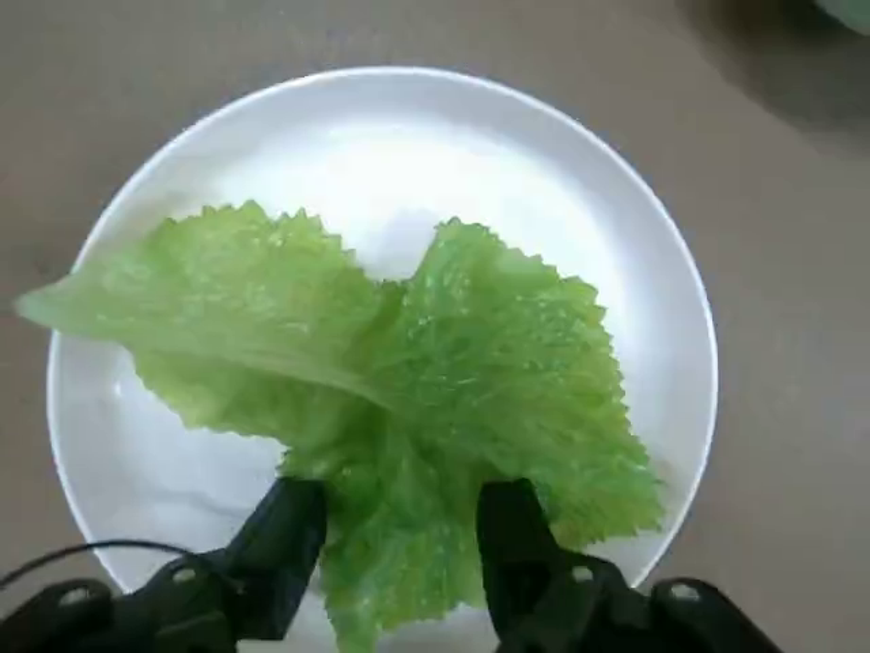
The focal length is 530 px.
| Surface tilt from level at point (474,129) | 30 deg |
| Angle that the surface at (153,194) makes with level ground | 34 deg |
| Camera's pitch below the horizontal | 78 deg |
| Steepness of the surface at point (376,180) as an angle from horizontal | 9 deg |
